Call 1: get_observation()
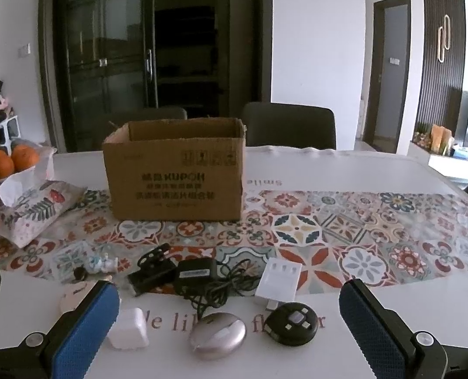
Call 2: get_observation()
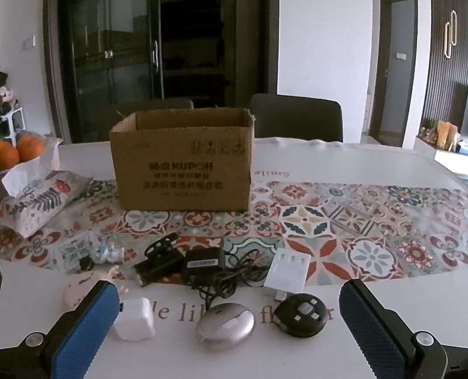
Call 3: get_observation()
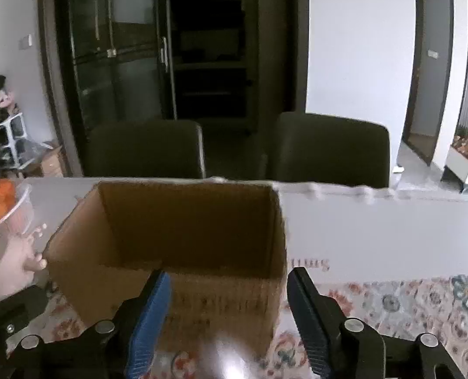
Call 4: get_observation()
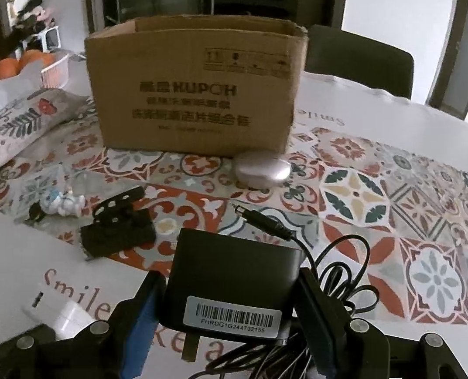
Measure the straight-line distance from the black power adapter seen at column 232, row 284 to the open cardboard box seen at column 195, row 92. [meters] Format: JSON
{"result_m": 0.220}
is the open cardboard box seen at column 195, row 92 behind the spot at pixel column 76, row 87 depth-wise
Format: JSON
{"result": false}
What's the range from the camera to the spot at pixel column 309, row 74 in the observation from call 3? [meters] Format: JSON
{"result_m": 1.225}
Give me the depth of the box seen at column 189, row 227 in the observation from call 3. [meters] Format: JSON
{"result_m": 0.345}
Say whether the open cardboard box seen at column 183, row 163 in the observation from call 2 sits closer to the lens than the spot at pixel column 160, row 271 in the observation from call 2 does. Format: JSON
{"result": false}
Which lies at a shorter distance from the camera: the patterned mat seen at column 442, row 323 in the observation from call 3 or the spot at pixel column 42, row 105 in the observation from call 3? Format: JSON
{"result": "patterned mat seen at column 442, row 323 in the observation from call 3"}
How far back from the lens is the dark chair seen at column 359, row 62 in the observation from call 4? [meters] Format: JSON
{"result_m": 0.696}
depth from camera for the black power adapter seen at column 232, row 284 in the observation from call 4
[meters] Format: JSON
{"result_m": 0.097}
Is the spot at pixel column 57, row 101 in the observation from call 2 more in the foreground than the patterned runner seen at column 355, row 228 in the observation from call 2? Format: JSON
{"result": false}
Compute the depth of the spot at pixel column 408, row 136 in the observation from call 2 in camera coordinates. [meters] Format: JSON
{"result_m": 2.579}
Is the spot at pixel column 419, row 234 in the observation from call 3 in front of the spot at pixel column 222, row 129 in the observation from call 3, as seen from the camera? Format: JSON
{"result": true}
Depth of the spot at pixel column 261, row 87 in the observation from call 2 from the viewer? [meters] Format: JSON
{"result_m": 1.725}
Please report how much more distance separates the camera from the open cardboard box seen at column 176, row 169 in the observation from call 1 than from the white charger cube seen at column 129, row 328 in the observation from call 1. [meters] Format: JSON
{"result_m": 0.187}
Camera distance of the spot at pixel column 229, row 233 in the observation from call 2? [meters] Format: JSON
{"result_m": 0.416}
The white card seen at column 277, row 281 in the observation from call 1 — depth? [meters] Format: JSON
{"result_m": 0.323}
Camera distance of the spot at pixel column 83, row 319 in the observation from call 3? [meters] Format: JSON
{"result_m": 0.251}
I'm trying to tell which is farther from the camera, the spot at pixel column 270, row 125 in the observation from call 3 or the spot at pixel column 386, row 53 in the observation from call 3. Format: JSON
{"result": "spot at pixel column 270, row 125 in the observation from call 3"}
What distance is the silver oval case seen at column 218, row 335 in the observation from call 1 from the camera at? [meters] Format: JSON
{"result_m": 0.240}
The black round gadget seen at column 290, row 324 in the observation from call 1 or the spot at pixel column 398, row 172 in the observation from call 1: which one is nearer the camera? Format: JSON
{"result": "black round gadget seen at column 290, row 324 in the observation from call 1"}
